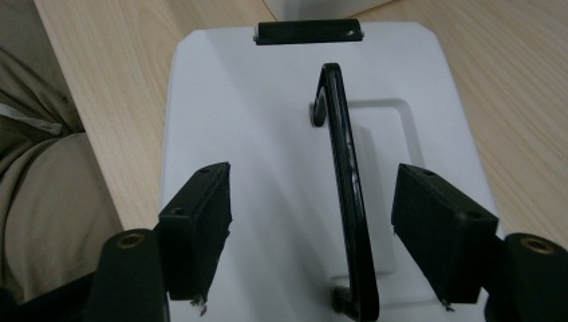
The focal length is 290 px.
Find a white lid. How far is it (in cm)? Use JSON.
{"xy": [268, 101], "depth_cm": 17.1}
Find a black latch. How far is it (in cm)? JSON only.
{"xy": [308, 31], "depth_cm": 18.8}
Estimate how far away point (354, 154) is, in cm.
11.3
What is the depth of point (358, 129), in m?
0.171
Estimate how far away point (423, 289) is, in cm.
14.1
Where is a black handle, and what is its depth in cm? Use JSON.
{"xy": [344, 187], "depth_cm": 11.0}
